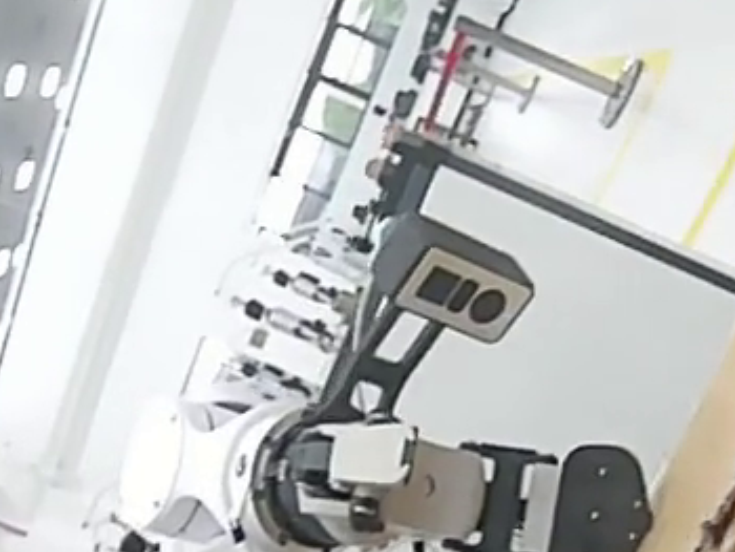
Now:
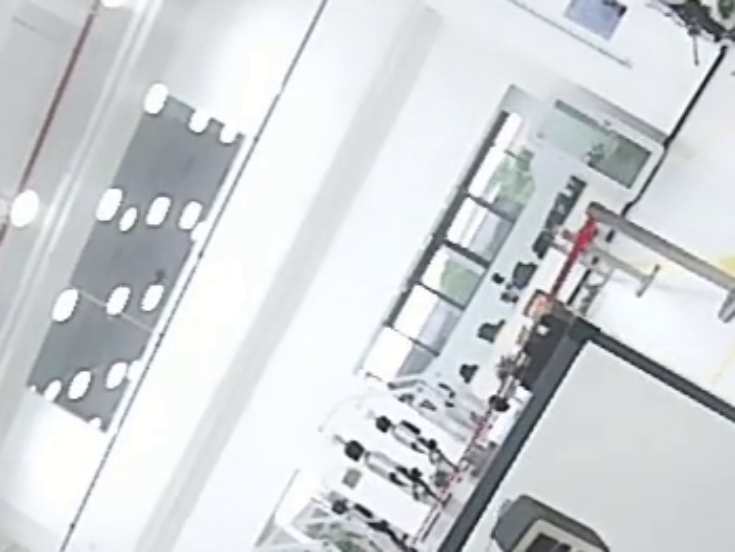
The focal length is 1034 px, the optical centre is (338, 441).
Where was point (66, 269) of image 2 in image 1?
out of view
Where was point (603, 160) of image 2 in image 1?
out of view
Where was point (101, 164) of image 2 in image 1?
out of view
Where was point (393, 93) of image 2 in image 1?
out of view
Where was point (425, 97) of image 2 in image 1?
out of view
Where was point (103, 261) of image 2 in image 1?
out of view
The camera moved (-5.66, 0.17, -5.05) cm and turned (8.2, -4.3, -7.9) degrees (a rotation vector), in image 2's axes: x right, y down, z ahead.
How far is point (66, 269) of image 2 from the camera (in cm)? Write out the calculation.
Same point in image 1: out of view, so can't triangulate
Estimated depth ≈ 654.2 cm
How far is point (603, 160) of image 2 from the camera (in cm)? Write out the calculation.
Same point in image 1: out of view, so can't triangulate
Estimated depth ≈ 556.8 cm
